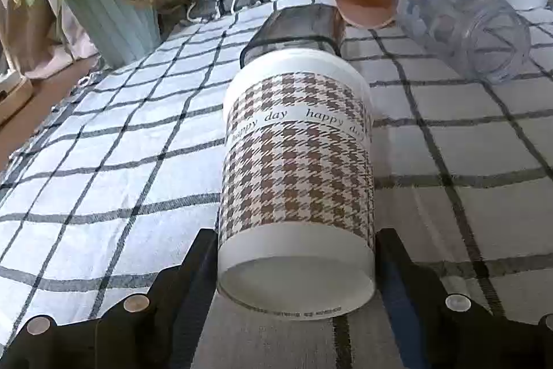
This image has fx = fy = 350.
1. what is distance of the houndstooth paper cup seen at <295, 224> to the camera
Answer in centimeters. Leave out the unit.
9.4
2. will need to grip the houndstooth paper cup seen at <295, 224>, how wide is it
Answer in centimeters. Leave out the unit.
5.0
